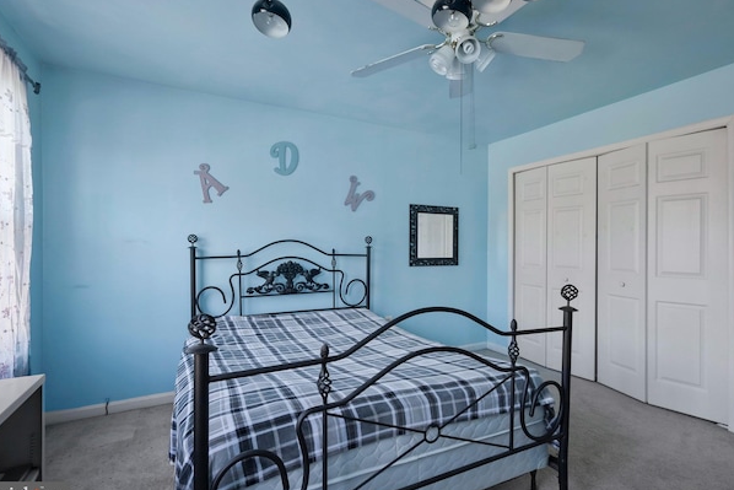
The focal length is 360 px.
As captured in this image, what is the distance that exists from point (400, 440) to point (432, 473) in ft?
0.74

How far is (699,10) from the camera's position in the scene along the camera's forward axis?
1.82m

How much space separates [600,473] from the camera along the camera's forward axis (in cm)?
193

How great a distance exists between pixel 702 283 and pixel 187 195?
3877mm

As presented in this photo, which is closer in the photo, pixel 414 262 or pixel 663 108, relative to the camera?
pixel 663 108

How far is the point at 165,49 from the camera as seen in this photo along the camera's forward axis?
7.53 ft

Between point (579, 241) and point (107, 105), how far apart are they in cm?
406

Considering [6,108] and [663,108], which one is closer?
[6,108]

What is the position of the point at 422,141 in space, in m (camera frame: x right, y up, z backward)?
(0.61, 1.11, -3.89)

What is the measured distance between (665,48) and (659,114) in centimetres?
73

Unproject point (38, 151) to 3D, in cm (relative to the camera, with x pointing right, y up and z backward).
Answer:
(-217, 62, -247)

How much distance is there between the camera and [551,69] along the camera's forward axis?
8.06ft

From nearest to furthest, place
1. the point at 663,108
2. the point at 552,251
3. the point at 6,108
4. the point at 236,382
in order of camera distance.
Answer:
the point at 236,382 < the point at 6,108 < the point at 663,108 < the point at 552,251

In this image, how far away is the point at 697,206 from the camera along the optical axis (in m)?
2.54

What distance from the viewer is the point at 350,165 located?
3507mm

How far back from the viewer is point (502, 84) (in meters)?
2.71

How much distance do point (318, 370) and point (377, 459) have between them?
23.5 inches

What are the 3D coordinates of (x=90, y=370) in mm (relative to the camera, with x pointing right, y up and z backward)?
(-1950, -884, -2601)

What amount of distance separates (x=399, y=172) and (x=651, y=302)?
8.06 ft

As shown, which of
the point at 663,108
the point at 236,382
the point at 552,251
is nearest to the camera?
the point at 236,382

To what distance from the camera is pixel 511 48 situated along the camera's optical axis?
1803 mm

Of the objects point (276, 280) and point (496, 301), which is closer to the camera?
point (276, 280)

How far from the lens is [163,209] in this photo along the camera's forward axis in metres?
2.81
